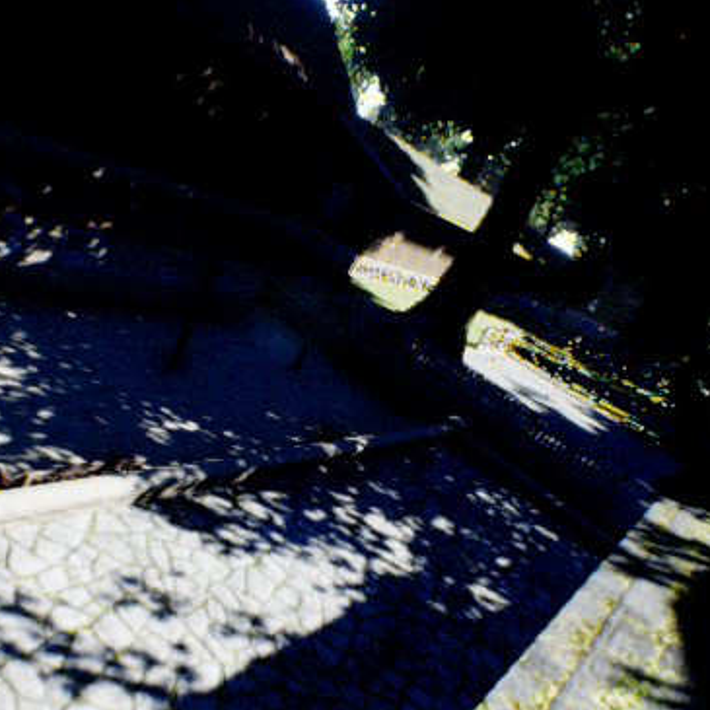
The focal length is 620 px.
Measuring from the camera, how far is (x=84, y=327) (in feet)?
46.4

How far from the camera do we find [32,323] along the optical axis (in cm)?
1306

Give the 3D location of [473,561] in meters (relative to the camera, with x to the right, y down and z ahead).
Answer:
(2.08, 3.68, 10.86)

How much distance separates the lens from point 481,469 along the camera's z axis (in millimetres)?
15400

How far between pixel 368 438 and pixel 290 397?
4238mm

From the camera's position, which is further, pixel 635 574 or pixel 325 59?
pixel 325 59

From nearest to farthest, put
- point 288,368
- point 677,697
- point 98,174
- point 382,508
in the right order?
1. point 677,697
2. point 382,508
3. point 98,174
4. point 288,368

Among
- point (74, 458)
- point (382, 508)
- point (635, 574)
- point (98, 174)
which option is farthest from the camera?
point (98, 174)

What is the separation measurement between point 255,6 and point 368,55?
62.8m

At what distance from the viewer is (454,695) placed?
7.40 metres

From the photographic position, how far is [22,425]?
9.70m

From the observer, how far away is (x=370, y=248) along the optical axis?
31960mm

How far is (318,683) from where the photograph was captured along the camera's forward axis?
646 centimetres

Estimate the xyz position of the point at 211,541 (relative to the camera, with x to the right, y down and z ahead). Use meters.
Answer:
(-1.89, 2.45, 7.77)

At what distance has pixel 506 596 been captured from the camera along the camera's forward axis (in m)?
10.3

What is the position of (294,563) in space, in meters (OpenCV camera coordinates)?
(-0.83, 2.88, 8.25)

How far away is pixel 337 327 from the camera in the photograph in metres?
21.3

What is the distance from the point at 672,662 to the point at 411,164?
3410cm

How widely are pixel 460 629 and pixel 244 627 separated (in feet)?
11.7

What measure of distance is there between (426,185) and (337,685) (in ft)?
103

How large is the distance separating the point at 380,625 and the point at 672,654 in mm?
4458

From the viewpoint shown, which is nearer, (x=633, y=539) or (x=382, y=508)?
(x=633, y=539)

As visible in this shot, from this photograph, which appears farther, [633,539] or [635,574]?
[633,539]
